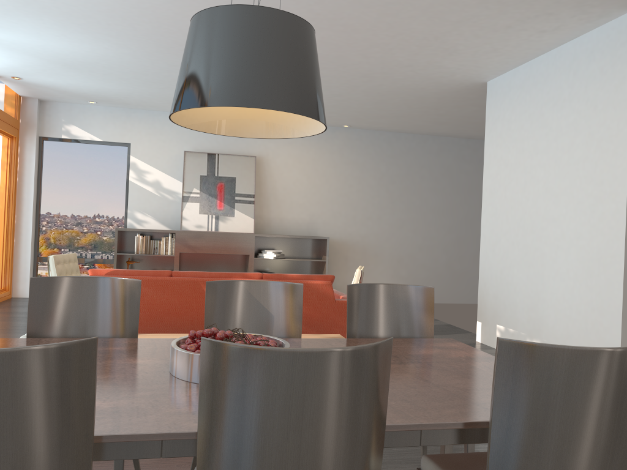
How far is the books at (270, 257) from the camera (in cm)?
905.6
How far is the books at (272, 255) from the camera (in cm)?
905.6
